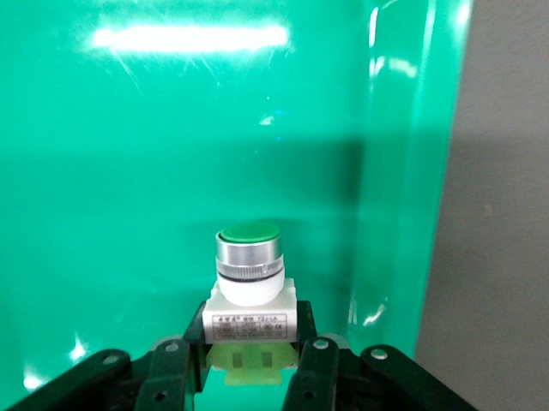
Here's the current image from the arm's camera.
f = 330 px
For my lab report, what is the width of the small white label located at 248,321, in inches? 0.4 inches.
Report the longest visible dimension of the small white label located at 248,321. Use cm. 3.0 centimetres.
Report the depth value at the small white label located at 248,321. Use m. 0.132 metres.
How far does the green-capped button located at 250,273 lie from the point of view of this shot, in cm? 13.1 centimetres.
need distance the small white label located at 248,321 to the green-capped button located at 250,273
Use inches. 0.8 inches.
